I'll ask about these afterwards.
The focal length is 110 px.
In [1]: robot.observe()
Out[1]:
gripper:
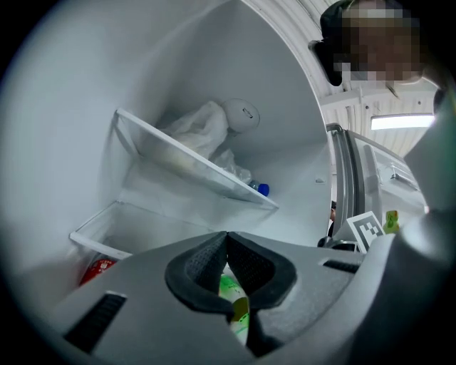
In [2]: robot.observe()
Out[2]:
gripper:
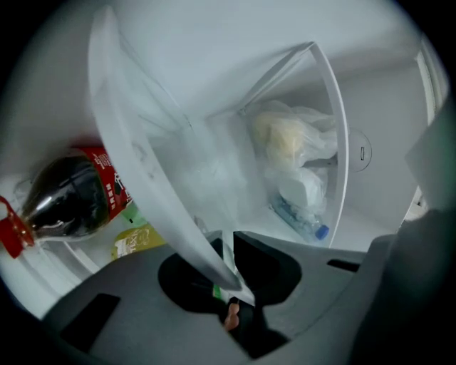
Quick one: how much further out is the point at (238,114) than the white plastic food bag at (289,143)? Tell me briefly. Estimated 113 mm.
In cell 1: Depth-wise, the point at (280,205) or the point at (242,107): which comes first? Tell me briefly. The point at (242,107) is closest.
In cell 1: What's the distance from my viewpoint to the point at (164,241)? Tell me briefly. 351 mm from the camera.
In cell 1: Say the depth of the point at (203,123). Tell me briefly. About 252 mm.
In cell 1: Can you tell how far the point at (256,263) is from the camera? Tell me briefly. Around 68 mm.
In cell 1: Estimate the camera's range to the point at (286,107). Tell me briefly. I'd estimate 222 mm.
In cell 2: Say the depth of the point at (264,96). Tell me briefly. 224 mm from the camera.
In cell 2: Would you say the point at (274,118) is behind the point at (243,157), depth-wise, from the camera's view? no
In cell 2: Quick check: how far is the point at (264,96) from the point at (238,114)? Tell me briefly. Best guess: 108 mm.
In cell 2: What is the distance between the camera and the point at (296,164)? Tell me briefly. That's 212 mm.
